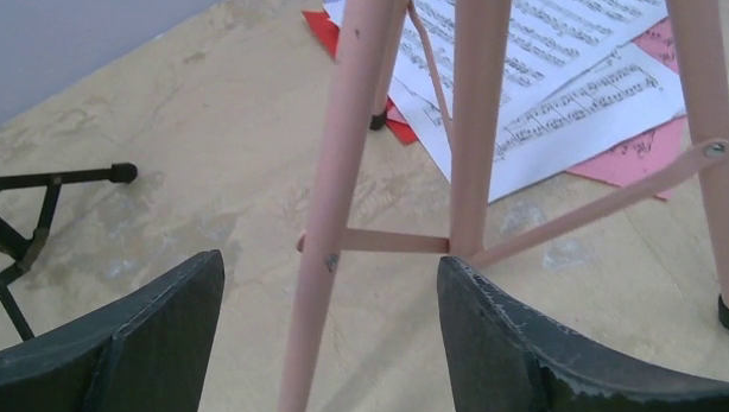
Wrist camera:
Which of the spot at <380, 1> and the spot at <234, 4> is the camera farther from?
spot at <234, 4>
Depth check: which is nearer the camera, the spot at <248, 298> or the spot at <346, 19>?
spot at <346, 19>
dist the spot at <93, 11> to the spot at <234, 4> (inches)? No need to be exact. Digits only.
6
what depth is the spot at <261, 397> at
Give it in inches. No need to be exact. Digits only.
12
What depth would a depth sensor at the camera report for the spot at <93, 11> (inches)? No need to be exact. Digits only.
19
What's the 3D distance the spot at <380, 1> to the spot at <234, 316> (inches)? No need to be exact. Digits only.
10
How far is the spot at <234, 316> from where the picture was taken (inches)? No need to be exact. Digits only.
13
